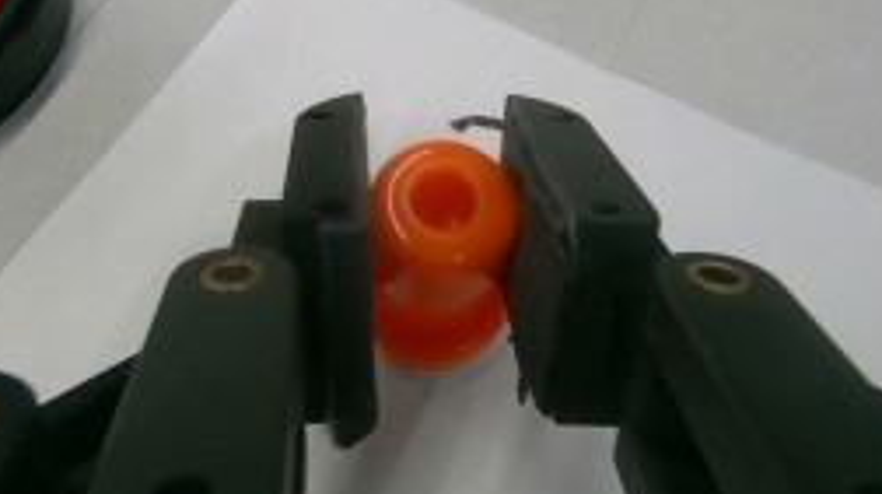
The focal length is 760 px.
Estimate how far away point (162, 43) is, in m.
0.139
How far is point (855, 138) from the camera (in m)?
0.133
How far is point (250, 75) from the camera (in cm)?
13.7
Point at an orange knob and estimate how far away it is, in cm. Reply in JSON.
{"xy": [446, 215], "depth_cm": 10.1}
